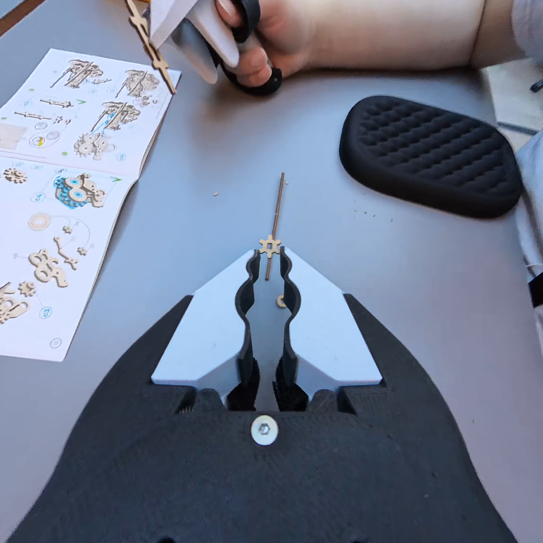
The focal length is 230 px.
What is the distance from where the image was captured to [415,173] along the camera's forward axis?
214mm

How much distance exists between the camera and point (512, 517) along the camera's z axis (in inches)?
5.63

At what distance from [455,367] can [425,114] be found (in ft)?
0.836

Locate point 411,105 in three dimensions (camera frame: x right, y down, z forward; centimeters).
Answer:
(15.3, -18.1, 24.9)

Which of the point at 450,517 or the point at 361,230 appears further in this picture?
the point at 361,230

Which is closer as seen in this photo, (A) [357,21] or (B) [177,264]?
(B) [177,264]

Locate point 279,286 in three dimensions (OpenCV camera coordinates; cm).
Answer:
(0.7, 1.2, 18.2)

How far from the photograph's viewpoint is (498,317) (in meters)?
0.191

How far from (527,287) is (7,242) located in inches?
16.82

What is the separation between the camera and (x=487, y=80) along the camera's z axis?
1.021 feet

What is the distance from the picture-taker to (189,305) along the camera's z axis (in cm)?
9.0

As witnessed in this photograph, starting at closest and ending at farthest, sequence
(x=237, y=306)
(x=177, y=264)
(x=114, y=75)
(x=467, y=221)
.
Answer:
(x=237, y=306) → (x=177, y=264) → (x=467, y=221) → (x=114, y=75)

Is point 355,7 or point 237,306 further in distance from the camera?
point 355,7

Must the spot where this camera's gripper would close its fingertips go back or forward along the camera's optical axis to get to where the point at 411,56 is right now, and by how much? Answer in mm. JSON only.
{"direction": "forward", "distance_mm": 119}

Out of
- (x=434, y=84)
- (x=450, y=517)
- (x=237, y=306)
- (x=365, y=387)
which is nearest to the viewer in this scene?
(x=450, y=517)

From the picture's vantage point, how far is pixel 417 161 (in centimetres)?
22.0

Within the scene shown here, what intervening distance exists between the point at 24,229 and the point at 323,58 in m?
0.347

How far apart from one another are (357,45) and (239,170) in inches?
8.30

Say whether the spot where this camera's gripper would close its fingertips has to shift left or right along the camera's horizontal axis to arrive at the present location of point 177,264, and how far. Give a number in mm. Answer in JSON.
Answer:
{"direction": "left", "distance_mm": 74}

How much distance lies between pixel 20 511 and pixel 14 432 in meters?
0.039

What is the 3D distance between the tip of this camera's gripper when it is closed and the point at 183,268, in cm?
7.4

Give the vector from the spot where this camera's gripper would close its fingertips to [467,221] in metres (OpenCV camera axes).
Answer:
(0.194, -0.035, 0.072)

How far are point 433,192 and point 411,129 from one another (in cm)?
7.8

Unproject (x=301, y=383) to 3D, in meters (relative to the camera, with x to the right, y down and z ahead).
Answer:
(0.010, 0.036, 0.072)

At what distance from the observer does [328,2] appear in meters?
0.233

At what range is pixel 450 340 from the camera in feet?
0.592

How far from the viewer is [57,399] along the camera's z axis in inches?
5.54
